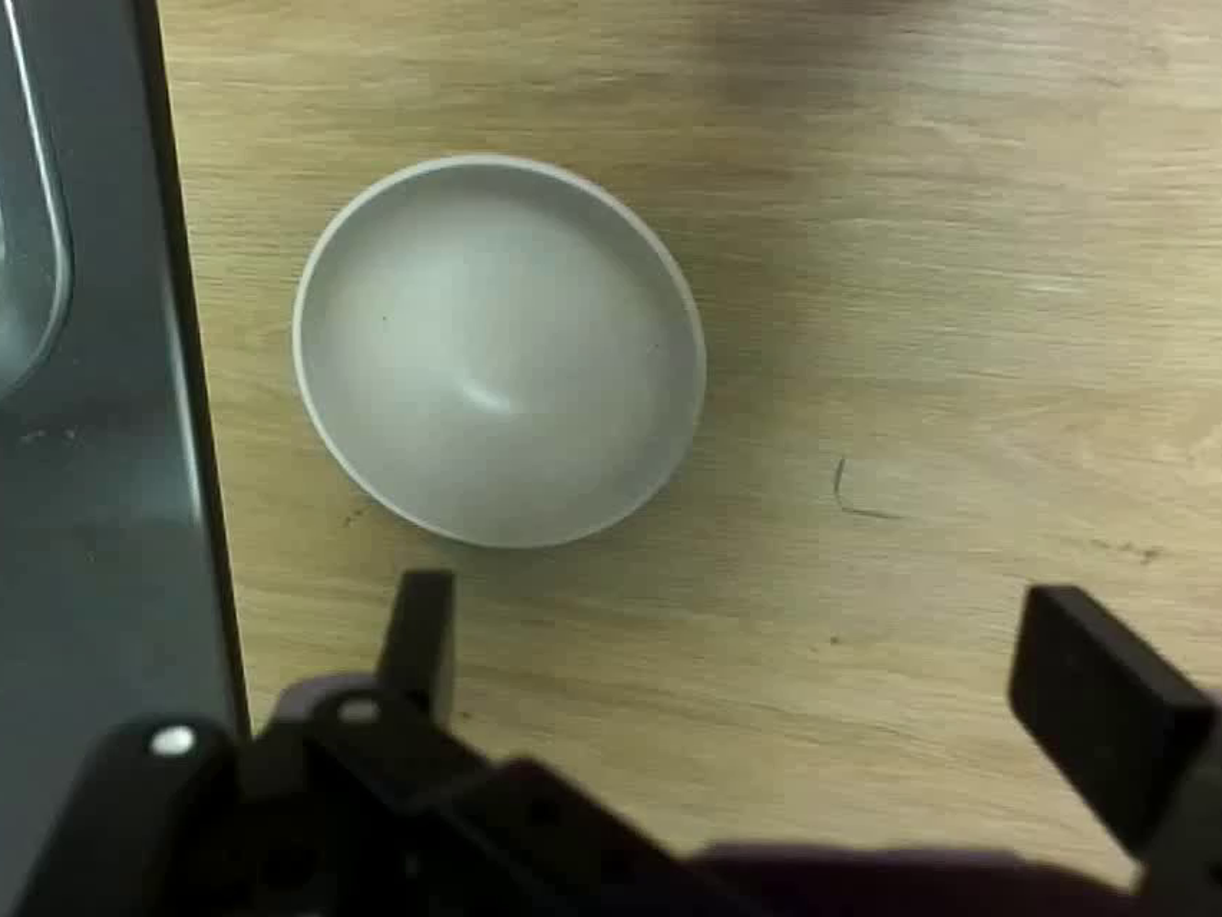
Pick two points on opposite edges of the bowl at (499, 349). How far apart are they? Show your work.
Physical span ≈ 14.1 cm
Opposite edges: (499, 155), (499, 546)
Span in pixels = 546 - 155 = 391 px
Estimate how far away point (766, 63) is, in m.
0.36
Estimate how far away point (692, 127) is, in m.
0.37
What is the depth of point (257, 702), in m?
0.56
